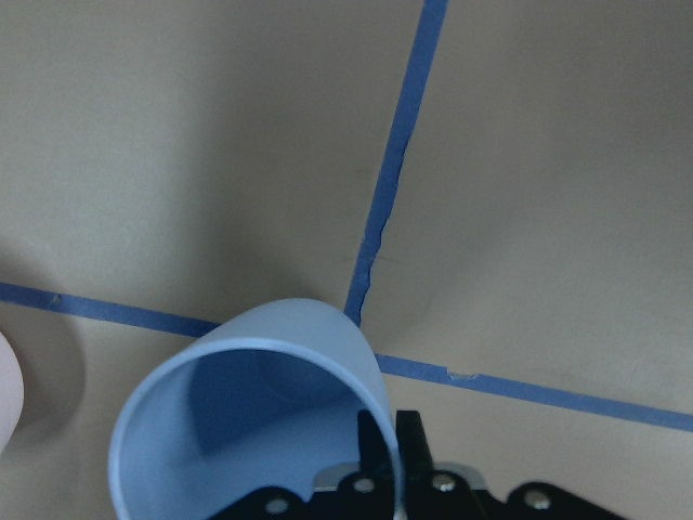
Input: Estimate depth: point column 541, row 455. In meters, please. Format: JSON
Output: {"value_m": 0.270}
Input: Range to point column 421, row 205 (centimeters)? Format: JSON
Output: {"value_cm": 23.0}
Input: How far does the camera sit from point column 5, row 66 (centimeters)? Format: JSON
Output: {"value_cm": 20.7}
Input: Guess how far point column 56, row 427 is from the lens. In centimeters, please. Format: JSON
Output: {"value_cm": 25.2}
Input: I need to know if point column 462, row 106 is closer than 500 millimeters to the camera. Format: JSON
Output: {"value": true}
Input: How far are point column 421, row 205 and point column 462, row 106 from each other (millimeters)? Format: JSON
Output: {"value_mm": 46}
